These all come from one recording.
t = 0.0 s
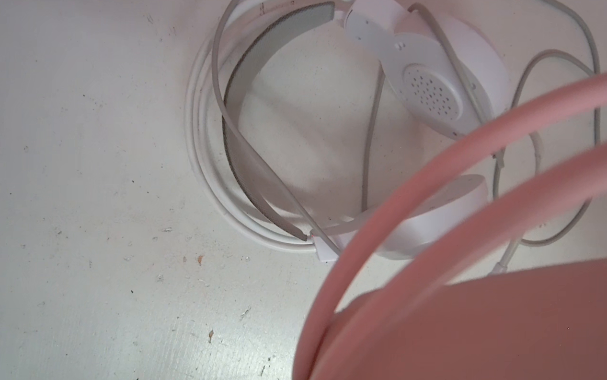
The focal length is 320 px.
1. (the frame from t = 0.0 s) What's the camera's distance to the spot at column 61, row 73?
Roughly 246 mm.
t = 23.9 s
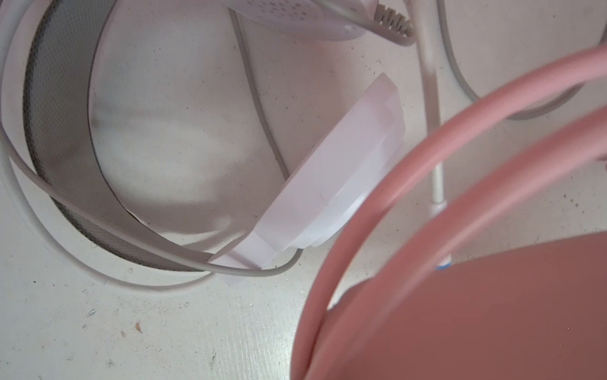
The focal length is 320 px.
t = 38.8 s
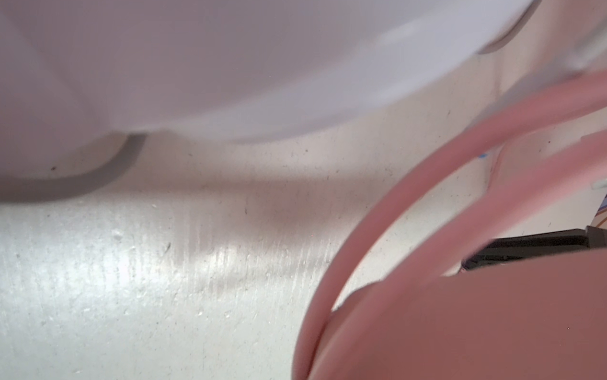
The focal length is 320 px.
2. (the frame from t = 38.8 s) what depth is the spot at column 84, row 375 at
Roughly 119 mm.
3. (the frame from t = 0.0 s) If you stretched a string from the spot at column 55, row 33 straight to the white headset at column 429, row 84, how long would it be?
Roughly 274 mm.
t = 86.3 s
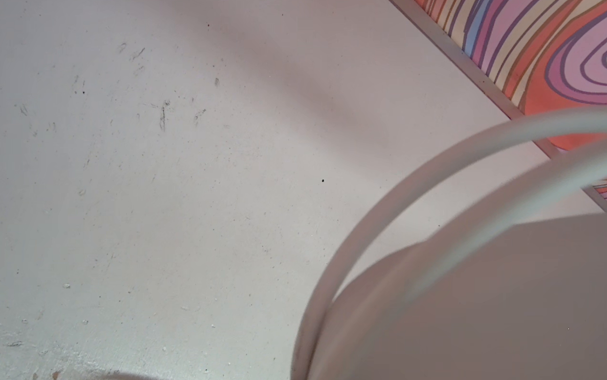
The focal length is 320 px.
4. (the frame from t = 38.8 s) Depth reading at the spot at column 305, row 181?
Roughly 152 mm.
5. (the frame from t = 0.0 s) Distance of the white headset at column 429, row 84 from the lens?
Roughly 235 mm.
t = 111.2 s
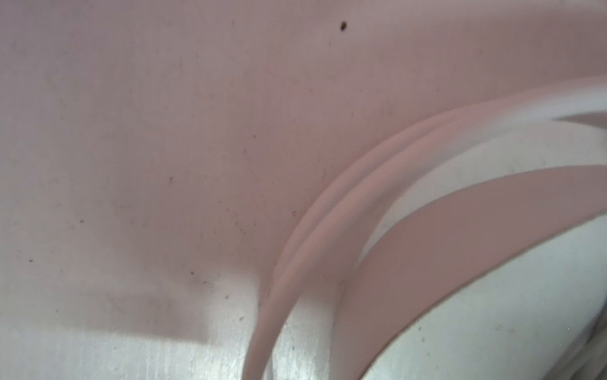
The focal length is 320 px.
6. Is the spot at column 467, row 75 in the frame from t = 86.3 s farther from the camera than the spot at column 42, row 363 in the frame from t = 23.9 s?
Yes.
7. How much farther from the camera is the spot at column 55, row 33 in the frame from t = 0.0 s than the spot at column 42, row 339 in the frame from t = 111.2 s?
145 mm.
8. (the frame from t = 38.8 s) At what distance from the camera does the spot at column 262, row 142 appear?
Roughly 132 mm.
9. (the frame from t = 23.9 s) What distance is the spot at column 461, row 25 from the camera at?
Roughly 226 mm.
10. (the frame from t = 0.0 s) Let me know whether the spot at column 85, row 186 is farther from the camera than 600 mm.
No.
